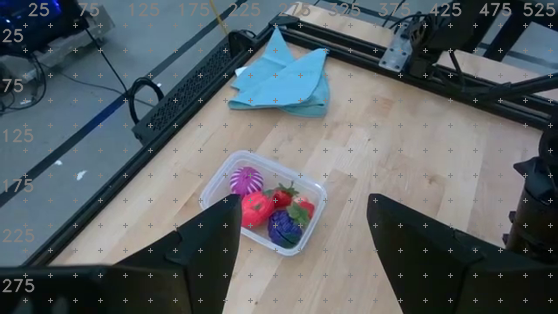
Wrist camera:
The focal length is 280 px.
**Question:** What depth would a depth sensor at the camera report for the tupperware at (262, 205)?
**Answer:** 42 cm

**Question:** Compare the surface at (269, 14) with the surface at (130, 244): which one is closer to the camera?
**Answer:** The surface at (130, 244)

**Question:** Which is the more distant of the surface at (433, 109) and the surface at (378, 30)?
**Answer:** The surface at (378, 30)

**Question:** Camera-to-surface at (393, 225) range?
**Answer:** 9 cm

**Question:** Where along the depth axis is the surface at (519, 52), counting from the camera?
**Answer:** 201 cm

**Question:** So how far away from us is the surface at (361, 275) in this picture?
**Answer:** 41 cm

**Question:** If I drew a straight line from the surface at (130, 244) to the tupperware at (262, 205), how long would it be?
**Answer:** 22 cm

